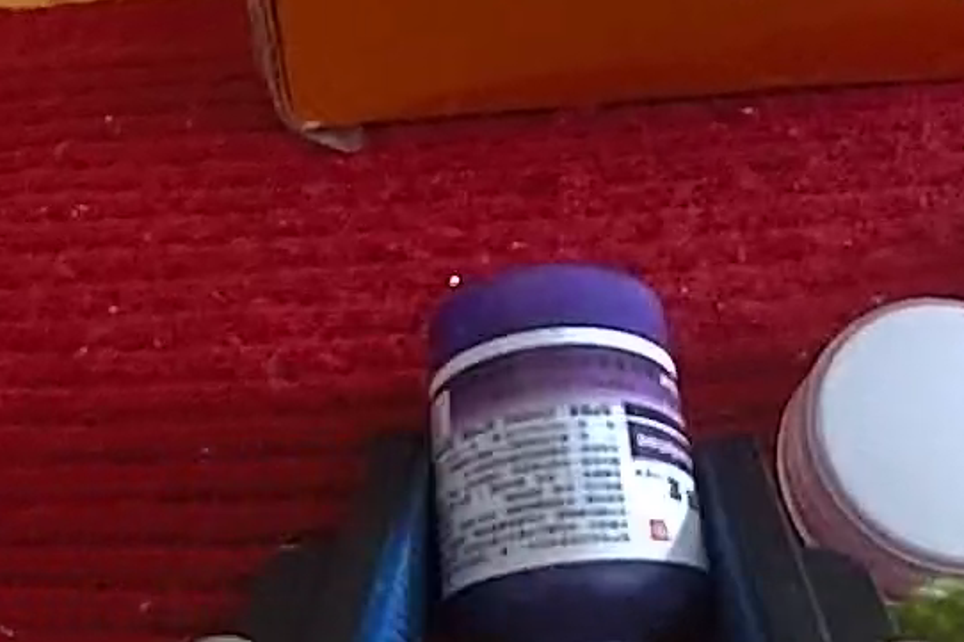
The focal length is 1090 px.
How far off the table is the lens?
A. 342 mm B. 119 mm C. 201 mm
B. 119 mm
